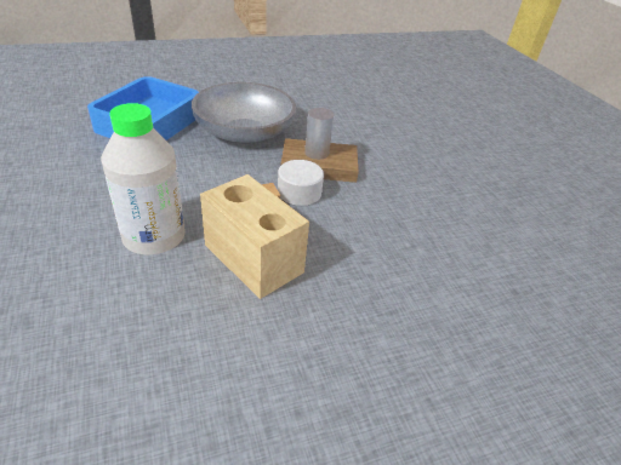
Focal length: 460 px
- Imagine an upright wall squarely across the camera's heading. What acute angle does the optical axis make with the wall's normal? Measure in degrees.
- 41 degrees
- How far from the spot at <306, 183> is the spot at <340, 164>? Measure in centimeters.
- 7.4cm
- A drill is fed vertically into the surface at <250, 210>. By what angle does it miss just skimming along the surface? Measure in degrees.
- 90 degrees
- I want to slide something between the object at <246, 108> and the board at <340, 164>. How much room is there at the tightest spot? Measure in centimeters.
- 0.8cm
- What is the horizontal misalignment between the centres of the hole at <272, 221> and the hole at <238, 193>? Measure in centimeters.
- 4.7cm
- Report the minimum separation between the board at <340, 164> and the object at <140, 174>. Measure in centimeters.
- 13.2cm
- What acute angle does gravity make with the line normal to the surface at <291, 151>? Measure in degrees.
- 0 degrees
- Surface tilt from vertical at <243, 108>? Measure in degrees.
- 60 degrees
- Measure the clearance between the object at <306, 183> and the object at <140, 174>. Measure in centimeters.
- 10.7cm
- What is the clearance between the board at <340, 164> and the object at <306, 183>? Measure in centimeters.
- 0.6cm
